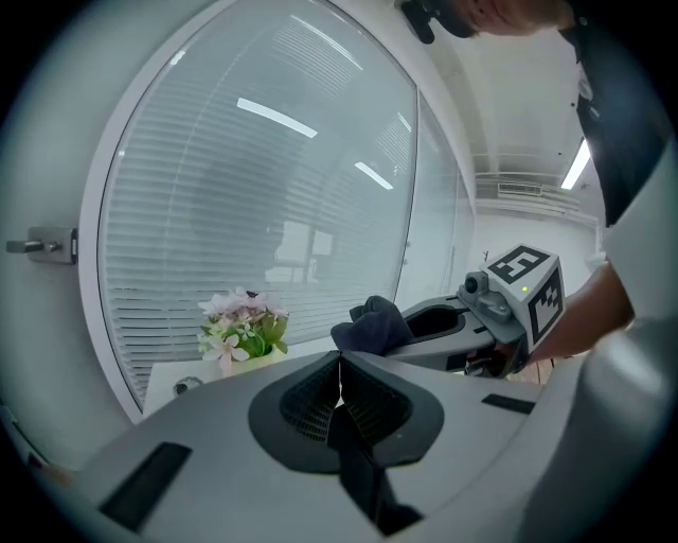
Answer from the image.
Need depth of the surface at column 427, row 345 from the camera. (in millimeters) It's about 124 mm away.
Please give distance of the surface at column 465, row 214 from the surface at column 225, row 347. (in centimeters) 255.2 cm
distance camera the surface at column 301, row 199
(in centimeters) Close to 41.3 cm.
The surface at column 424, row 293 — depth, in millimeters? I'd estimate 1107 mm.
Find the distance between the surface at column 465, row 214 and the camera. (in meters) It's about 1.711 m away.
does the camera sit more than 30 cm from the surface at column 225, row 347 No
